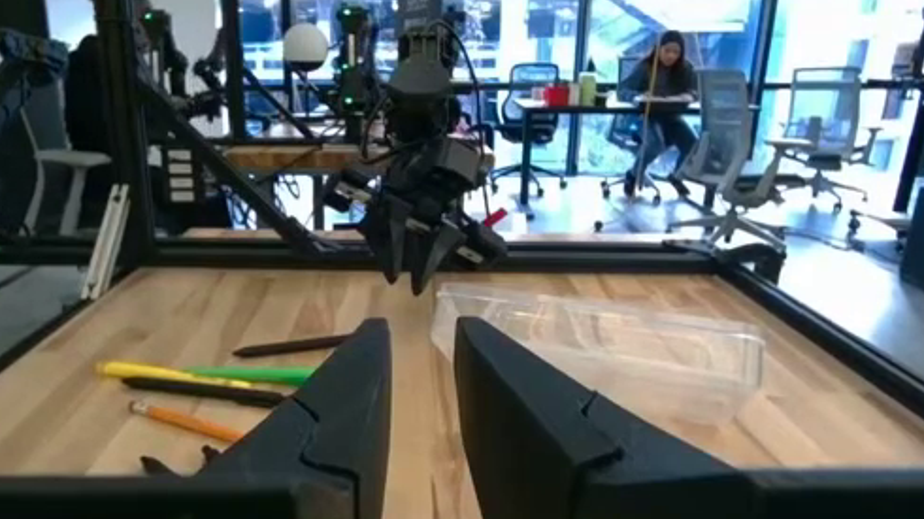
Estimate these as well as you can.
In tool terms, how much left/right and up/down until the tool tip points at the orange pencil? Measure in inches. Use signs: + is right and down.
Answer:
(-6.1, 8.7)
how far ahead along the gripper direction is the green pen
Measure in inches.
Answer:
13.6
Going 6 in along the direction the fingers point: short of the orange pencil still?
Answer:
yes
In image terms, is the green pen left of the end effector?
Answer:
yes
